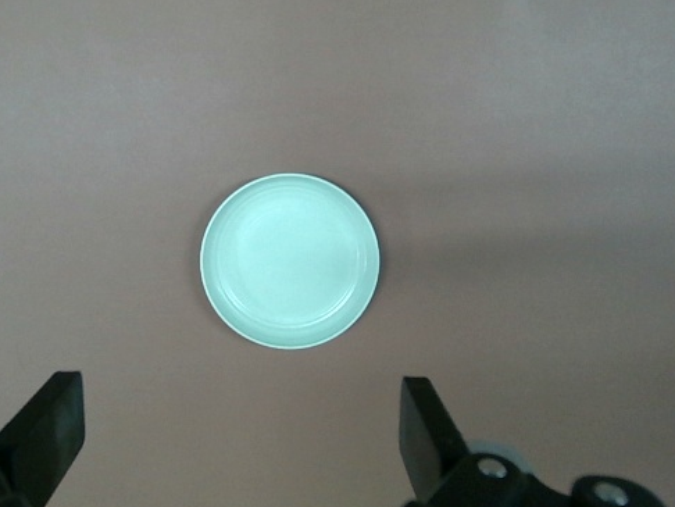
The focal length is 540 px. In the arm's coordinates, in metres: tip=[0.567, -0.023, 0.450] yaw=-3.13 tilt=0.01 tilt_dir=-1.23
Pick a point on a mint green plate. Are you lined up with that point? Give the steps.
Mint green plate: at (289, 249)
Spot straight below the gripper: (270, 226)
Error right in the picture ≈ 0.021 m
Error up in the picture ≈ -0.027 m
Picture right, in the arm's axes = (cos(yaw), sin(yaw)) = (cos(-3.13), sin(-3.13)) = (-1.000, -0.012)
Picture up, in the arm's axes = (-sin(yaw), cos(yaw)) = (0.012, -1.000)
Move = error right × picture right + error up × picture up = 0.021 × (-1.000, -0.012) + (-0.027) × (0.012, -1.000) = (-0.021, 0.027) m
New position = tip + move = (0.567, -0.023) + (-0.021, 0.027) = (0.546, 0.004) m
Length of the move = √((-0.021)² + 0.027²) = 0.034 m
Lined up (within 0.02 m)? 0.034 ≥ 0.02, so no
